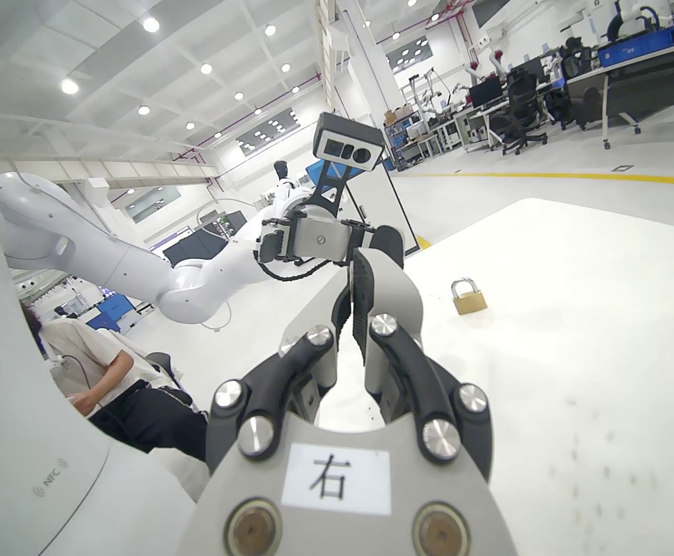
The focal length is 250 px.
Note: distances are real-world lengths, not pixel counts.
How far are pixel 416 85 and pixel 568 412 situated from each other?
696.3 cm

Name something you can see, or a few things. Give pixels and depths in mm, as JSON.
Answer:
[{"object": "padlock", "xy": [467, 297], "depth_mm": 394}, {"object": "tabletop", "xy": [553, 325], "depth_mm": 310}]

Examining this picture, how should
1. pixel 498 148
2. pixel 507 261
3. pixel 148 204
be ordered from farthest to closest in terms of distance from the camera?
1. pixel 148 204
2. pixel 498 148
3. pixel 507 261

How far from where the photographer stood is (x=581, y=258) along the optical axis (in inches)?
14.71

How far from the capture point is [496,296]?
0.404m

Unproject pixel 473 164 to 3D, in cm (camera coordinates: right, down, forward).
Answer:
(213.2, -175.0, 422.6)

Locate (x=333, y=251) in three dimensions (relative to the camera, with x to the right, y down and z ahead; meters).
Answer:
(-0.011, -0.016, 0.240)

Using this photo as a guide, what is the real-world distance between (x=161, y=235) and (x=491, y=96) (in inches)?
270.13

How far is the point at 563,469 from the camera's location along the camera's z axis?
0.636ft

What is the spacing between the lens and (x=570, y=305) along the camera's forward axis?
31.9cm

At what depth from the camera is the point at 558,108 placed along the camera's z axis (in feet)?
11.492

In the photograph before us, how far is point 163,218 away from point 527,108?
701.6 centimetres

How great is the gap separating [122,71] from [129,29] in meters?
0.752

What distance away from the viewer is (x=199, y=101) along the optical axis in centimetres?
450.3

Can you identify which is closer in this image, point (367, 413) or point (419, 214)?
point (367, 413)

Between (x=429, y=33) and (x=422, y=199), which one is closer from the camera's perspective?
(x=422, y=199)

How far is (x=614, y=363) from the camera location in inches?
9.36

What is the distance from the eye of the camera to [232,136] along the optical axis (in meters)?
5.754
